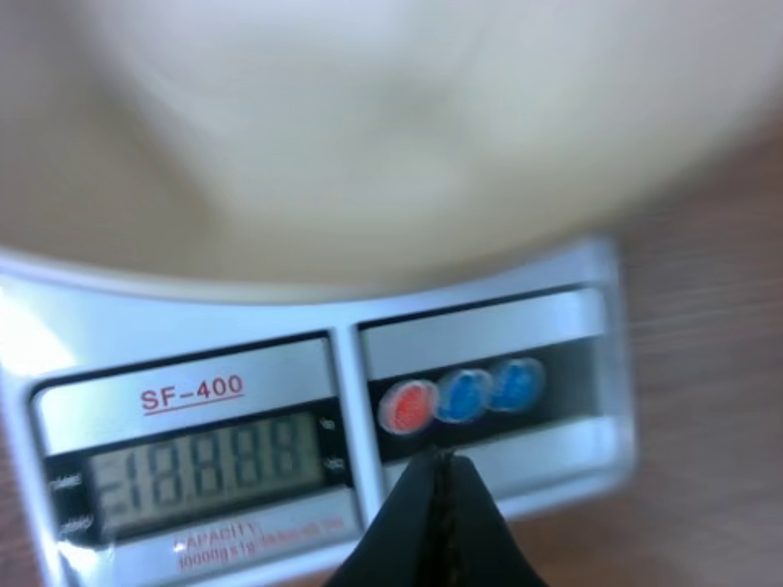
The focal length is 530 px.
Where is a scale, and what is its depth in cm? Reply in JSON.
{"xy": [578, 269], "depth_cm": 14.6}
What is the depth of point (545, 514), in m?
0.162
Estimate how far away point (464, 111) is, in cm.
11.9
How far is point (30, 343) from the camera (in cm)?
11.5
